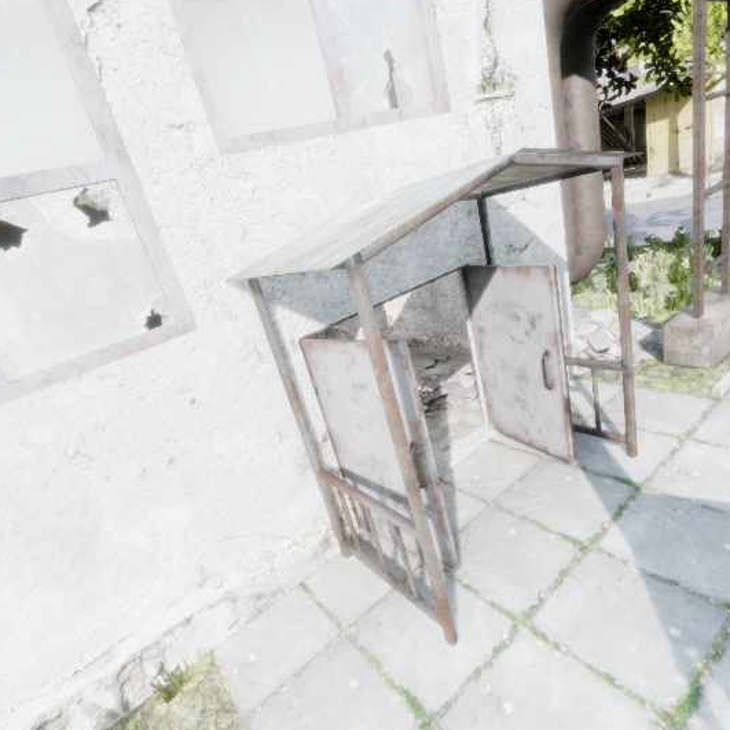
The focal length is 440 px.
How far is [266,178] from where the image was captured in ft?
11.9

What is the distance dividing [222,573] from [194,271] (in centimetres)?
262

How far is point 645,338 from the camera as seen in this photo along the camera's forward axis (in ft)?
24.3

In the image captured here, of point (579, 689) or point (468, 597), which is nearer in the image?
point (579, 689)

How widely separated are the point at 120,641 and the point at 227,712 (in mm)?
1010

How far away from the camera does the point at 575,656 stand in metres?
3.11

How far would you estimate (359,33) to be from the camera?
7.36 metres

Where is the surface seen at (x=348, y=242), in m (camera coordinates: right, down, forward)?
(-0.11, -0.73, 2.65)

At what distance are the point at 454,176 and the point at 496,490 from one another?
3.33m

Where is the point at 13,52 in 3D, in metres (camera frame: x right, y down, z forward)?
(-5.73, -5.07, 6.94)

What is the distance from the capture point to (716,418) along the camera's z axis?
5.19 m

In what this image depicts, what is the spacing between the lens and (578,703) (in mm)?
2845

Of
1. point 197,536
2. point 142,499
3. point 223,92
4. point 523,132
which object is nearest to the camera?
point 142,499

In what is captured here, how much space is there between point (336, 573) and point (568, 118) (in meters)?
7.49

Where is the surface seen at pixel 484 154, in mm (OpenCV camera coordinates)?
(1342, -2390, 5175)

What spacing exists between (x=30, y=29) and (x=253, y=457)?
7665 millimetres

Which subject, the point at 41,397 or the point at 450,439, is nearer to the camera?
the point at 41,397

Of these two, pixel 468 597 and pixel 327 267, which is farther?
pixel 468 597

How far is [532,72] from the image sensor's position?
18.1 feet

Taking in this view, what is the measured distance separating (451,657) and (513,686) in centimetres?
46

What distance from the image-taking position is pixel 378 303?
450cm

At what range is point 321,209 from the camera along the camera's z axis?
13.0 feet

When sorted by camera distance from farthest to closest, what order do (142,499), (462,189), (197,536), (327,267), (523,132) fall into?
(523,132) → (197,536) → (142,499) → (462,189) → (327,267)
